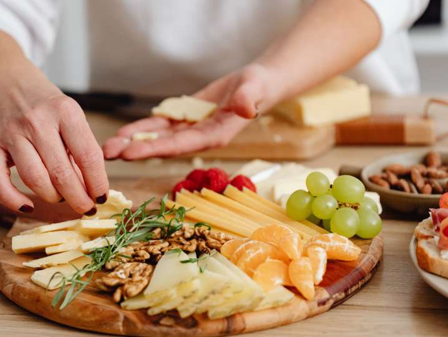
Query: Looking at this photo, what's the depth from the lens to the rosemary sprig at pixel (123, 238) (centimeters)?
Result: 72.0
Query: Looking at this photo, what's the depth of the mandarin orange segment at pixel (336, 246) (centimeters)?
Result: 69.7
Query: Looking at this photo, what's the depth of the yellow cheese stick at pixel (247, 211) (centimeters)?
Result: 79.1
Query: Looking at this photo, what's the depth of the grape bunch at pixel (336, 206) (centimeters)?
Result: 74.9
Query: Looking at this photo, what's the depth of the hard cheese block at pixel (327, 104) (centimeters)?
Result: 107.1
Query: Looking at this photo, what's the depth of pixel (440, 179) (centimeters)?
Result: 82.0
